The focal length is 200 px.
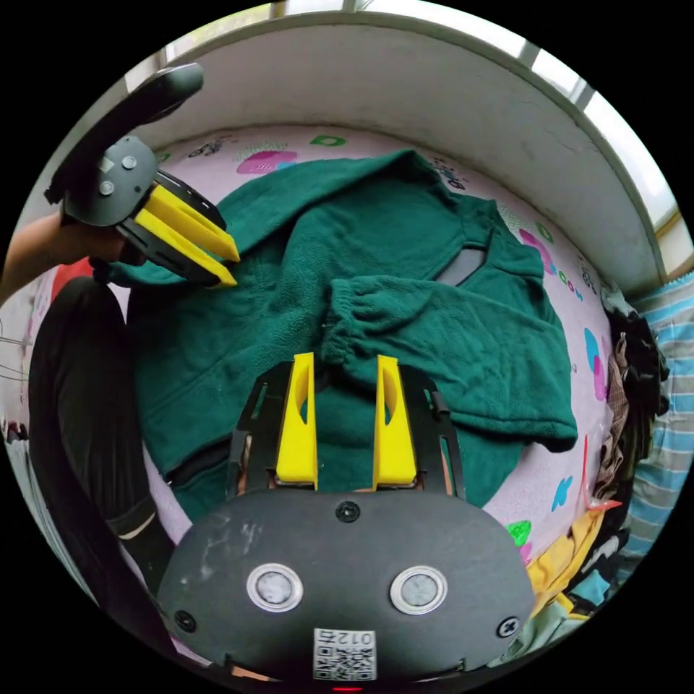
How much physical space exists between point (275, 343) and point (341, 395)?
8.9 cm

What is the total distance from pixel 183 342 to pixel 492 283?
1.524 feet

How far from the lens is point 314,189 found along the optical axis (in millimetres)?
253

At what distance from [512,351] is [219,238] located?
0.412 m

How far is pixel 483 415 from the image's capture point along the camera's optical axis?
0.224 metres

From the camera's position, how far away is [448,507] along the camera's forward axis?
43 mm

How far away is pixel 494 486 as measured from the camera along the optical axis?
0.189m

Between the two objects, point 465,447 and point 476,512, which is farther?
point 465,447

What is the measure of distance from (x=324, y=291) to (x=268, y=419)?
0.573ft

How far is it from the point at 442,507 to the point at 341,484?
0.182 meters

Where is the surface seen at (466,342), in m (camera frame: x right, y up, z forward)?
(0.163, 0.016, 0.244)

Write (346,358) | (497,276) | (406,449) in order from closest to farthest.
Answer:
1. (406,449)
2. (346,358)
3. (497,276)

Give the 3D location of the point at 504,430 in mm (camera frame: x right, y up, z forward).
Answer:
(218, -104, 216)

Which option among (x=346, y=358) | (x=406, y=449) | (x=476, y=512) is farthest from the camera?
(x=346, y=358)

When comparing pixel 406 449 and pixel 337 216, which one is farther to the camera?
pixel 337 216

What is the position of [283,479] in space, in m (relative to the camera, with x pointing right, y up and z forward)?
(-0.020, -0.041, 0.058)

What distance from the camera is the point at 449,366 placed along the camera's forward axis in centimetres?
23.3

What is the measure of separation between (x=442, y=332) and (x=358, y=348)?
0.115 m

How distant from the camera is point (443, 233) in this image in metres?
0.280

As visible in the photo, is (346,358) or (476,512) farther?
(346,358)

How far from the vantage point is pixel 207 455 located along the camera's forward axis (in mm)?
170

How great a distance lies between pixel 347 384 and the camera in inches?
8.67

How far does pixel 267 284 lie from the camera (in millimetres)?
236
